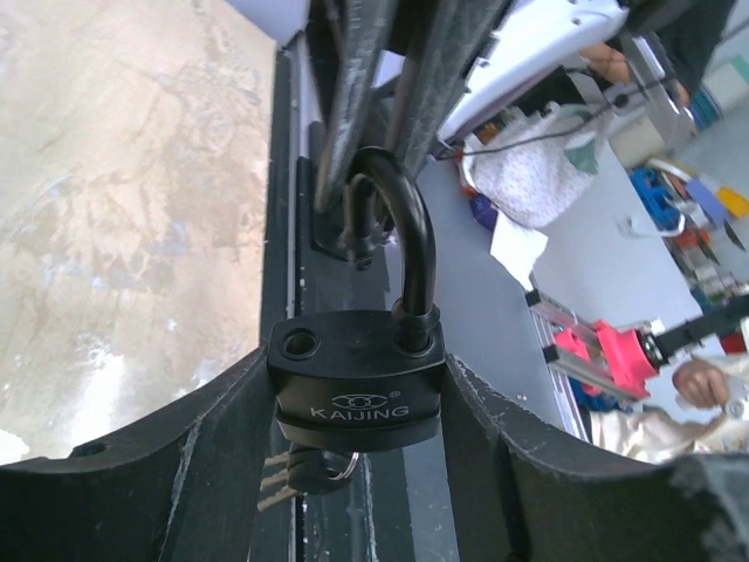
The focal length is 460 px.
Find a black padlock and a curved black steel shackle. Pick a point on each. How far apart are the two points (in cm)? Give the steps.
Black padlock: pixel (357, 375), depth ≈ 12.6 cm
Curved black steel shackle: pixel (378, 170), depth ≈ 11.1 cm
Offset across the image ≈ 5.3 cm
Depth offset = 12.6 − 11.1 = 1.5 cm
Straight-line distance = √(offset across the image² + depth offset²) = √(5.3² + 1.5²) = 5.5 cm
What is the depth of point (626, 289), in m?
2.453
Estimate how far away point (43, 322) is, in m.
0.261
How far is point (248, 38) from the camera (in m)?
0.571
